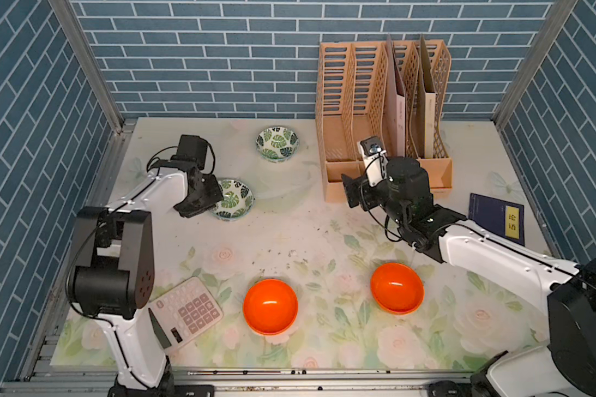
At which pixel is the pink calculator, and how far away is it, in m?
(181, 312), 0.847 m
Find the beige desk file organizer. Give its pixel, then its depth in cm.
(368, 91), 116.7 cm
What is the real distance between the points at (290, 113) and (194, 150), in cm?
52.2
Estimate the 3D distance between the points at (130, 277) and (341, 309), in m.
0.52
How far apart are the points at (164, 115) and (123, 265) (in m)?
0.82
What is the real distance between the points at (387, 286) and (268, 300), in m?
0.26
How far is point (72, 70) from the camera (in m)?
1.04
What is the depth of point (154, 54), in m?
1.09
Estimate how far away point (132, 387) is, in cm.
62.8
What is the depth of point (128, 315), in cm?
52.4
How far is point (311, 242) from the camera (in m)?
0.98
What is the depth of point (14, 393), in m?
0.78
